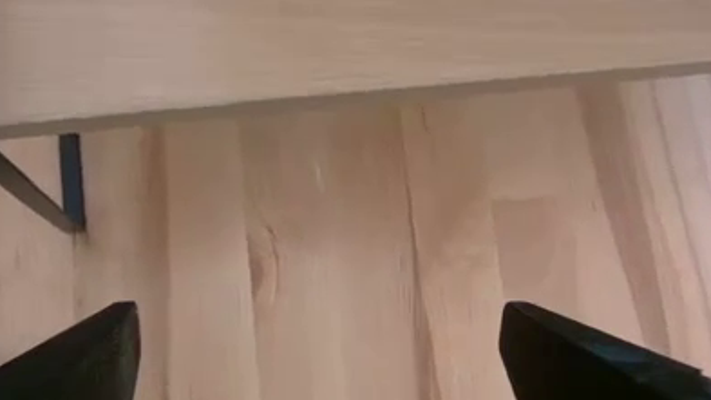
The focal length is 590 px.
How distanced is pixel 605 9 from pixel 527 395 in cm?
15.2

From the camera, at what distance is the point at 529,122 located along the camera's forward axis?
362 mm

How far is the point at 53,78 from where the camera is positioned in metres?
0.161

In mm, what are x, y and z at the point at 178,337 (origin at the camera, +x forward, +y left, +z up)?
(289, 91, -70)

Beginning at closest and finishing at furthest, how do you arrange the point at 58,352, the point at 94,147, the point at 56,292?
the point at 58,352
the point at 56,292
the point at 94,147

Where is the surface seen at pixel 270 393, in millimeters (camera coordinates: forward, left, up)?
(294, 44, -99)

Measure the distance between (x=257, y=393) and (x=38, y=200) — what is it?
0.472ft

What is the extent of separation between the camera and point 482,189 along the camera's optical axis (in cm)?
34.5

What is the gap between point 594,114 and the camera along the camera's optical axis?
1.224ft

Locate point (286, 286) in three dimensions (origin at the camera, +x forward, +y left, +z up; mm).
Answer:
(308, 37, -46)

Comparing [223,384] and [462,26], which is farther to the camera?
[223,384]

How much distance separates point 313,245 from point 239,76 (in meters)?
0.155

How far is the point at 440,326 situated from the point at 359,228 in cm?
6.8

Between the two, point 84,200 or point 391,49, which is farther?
point 84,200

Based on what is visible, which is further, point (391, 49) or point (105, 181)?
point (105, 181)

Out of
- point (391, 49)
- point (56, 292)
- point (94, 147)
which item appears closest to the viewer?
point (391, 49)

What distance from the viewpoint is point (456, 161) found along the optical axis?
1.134 ft

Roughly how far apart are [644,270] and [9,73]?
33.7cm

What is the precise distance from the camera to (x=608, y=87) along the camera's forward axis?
38.0 centimetres

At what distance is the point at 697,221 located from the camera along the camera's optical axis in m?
0.371

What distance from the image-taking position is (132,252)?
29.4 centimetres

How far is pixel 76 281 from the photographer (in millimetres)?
284

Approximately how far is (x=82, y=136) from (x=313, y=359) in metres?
0.171
